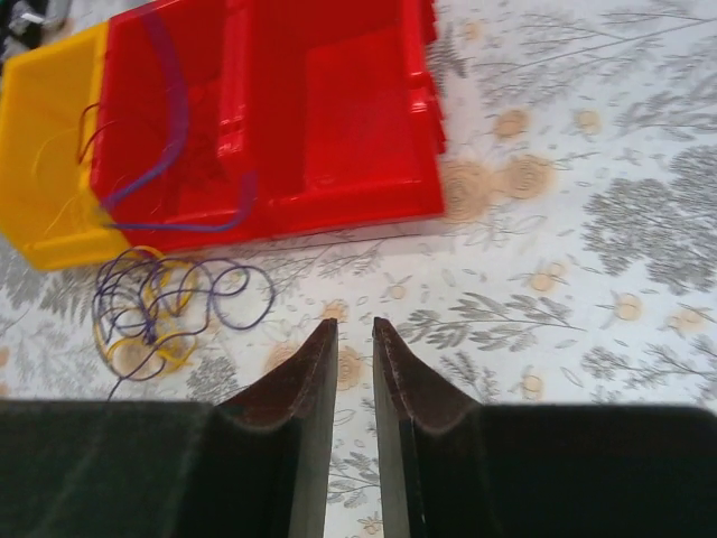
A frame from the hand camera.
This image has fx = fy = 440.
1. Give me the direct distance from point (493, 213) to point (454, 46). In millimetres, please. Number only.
130
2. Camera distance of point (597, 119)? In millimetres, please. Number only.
269
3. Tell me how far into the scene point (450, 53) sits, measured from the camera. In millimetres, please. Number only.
314
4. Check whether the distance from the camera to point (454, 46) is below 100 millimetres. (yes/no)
No
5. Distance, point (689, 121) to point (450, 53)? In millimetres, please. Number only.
156
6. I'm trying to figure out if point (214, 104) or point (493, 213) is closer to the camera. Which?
point (493, 213)
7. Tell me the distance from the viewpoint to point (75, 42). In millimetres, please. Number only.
348
